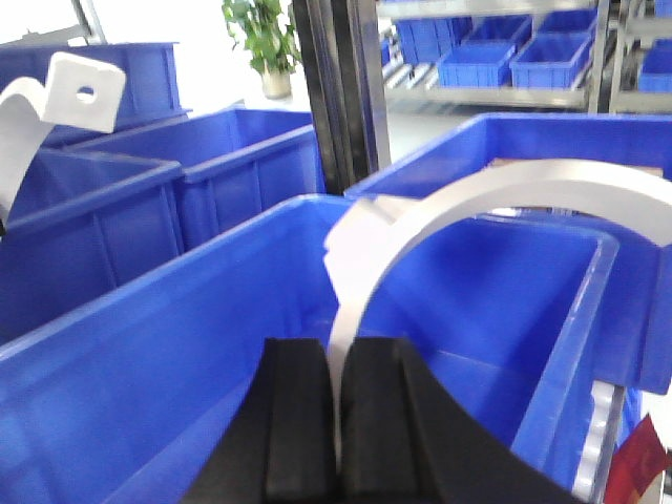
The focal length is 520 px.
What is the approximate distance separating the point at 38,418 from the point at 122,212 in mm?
320

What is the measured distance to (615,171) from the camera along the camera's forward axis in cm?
13.3

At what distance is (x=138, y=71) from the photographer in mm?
1141

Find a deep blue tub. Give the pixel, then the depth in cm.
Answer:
(158, 347), 43.5 cm

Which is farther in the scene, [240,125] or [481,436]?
[240,125]

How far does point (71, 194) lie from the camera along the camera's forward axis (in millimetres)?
841

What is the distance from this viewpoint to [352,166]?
2.928 feet

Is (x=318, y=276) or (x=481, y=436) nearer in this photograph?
(x=481, y=436)

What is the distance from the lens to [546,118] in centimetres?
86.1

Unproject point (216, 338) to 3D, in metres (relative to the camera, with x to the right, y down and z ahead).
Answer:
(-0.111, 0.099, 0.491)

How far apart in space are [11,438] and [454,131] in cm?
70.2

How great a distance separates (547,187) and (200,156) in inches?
41.26

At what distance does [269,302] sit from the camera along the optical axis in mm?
548

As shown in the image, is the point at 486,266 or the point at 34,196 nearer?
the point at 486,266

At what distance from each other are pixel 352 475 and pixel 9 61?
1090 millimetres

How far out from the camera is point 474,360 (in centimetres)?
52.9

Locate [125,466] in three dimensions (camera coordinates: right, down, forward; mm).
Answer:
(-170, 191, 426)

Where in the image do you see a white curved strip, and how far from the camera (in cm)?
(525,194), 14.6 cm

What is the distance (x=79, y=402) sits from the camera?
38.3 cm
